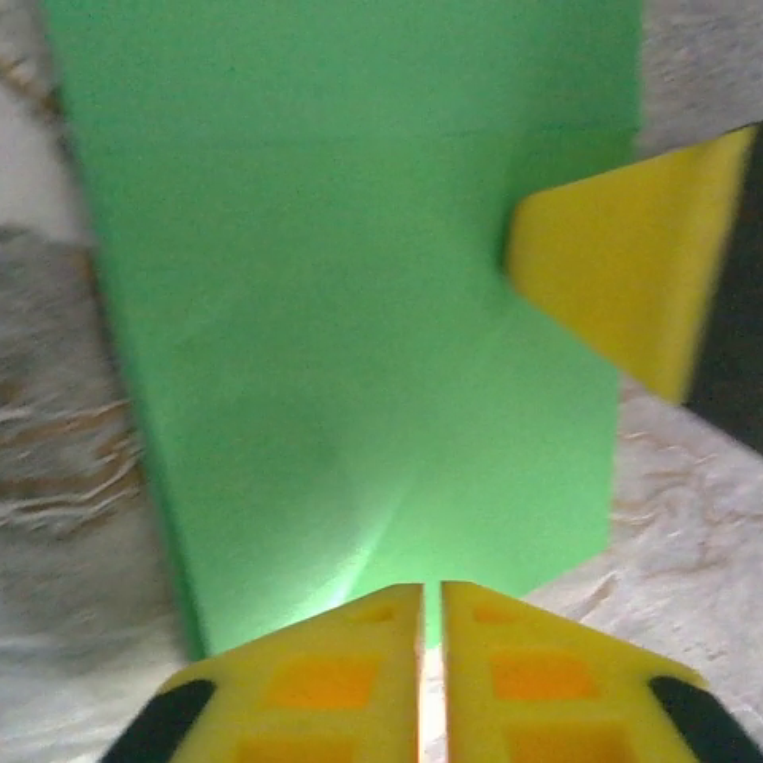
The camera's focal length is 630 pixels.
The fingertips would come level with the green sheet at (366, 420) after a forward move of 2.0 centimetres.
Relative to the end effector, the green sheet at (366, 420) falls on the left.
